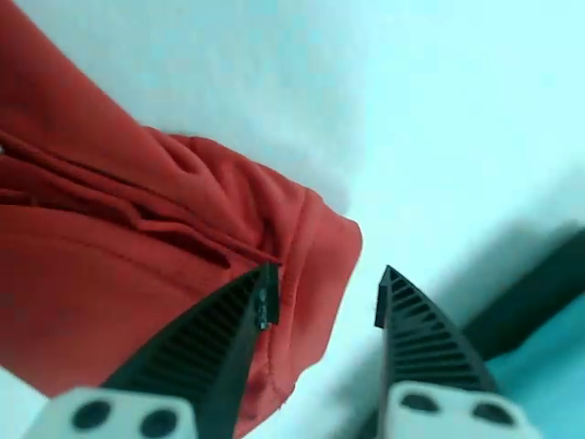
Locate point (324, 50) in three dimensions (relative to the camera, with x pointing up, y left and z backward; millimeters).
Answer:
(55, -8, -134)

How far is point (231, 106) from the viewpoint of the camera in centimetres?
13.8

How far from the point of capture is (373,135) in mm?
144

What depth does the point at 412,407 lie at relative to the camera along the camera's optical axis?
74 millimetres

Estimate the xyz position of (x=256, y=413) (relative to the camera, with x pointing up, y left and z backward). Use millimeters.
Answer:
(-72, 16, -154)

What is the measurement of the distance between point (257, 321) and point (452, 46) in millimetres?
107

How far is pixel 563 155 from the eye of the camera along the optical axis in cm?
15.1

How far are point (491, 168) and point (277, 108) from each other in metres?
0.08

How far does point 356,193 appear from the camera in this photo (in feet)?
0.50

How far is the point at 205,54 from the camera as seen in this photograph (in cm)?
13.2

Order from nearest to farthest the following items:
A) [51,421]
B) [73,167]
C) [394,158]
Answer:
[51,421] < [73,167] < [394,158]

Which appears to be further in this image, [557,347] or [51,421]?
[557,347]

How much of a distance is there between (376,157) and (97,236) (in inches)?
3.79

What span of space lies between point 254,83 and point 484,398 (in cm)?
11.0

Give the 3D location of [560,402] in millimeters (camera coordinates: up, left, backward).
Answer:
(-58, -83, -131)

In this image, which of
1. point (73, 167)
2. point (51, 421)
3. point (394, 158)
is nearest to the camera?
point (51, 421)

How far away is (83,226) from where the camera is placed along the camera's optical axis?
129 mm

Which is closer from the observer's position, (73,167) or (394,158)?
(73,167)

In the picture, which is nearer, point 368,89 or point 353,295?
point 368,89

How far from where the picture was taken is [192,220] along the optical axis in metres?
0.13

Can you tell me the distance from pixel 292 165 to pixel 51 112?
75 mm

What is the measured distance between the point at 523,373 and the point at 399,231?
0.06 meters

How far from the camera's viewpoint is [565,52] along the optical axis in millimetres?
138
